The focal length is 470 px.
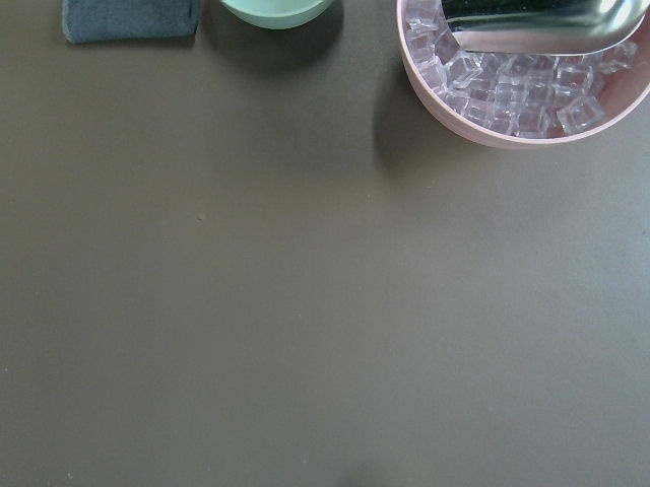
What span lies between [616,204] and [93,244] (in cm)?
46.8

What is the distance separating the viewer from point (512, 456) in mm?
394

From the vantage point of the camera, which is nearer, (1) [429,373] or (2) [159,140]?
(1) [429,373]

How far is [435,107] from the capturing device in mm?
346

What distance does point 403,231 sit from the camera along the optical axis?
16.41 inches

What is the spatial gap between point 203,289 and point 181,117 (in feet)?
0.527

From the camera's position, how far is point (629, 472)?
390 millimetres

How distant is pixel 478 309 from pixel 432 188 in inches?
4.50

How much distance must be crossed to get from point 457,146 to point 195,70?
252 mm

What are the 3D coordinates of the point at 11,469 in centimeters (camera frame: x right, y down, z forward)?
(-27.2, 19.7, 40.4)

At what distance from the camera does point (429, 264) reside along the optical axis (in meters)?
0.413

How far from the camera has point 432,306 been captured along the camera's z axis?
0.409 m

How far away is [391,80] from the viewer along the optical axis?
432 millimetres

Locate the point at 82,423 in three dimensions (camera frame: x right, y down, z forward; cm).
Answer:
(-21.1, 15.8, 40.7)

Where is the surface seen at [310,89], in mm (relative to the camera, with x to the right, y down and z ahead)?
(-15, -140, 433)

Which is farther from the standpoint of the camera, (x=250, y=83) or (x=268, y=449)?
(x=250, y=83)

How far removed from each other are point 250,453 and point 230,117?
0.298m

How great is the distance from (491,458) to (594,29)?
34.2cm

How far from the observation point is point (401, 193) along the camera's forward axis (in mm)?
421

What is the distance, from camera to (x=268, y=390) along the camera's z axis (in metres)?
0.405

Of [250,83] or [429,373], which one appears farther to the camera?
[250,83]
